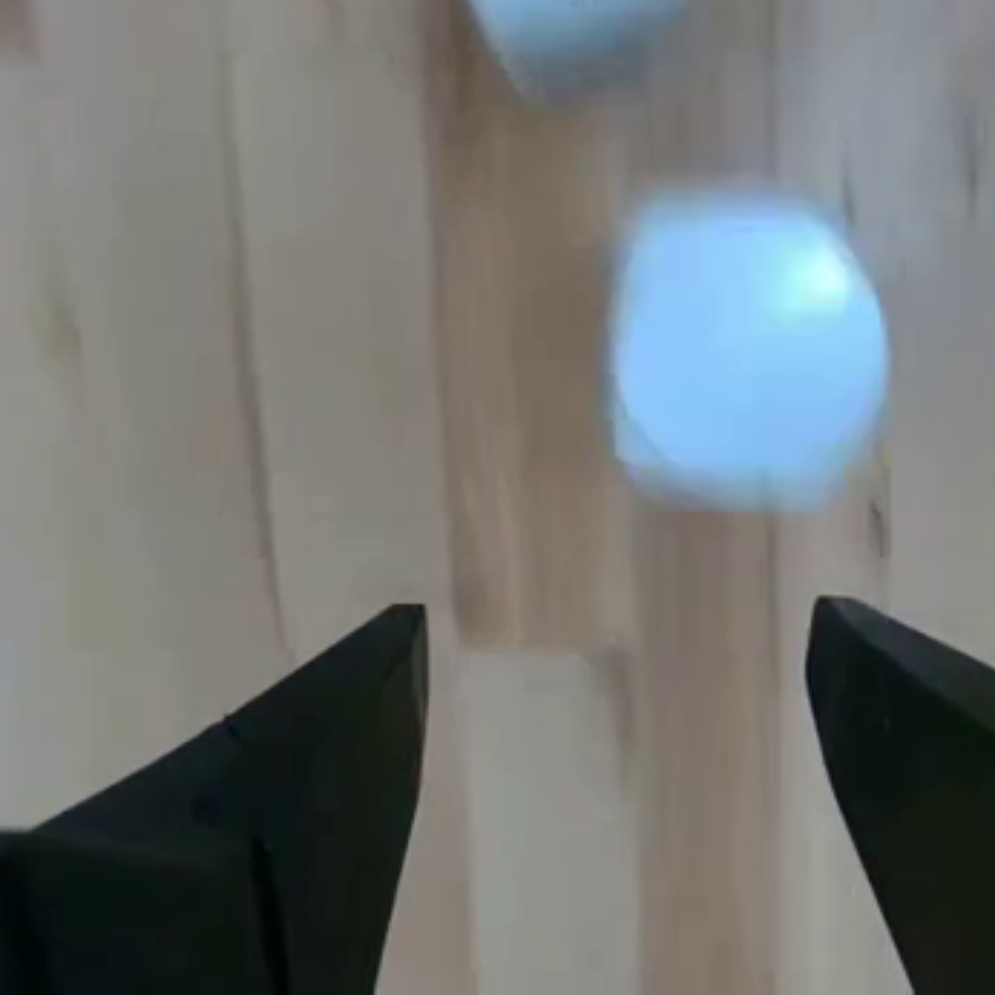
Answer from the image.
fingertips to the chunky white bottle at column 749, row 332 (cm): 5.2
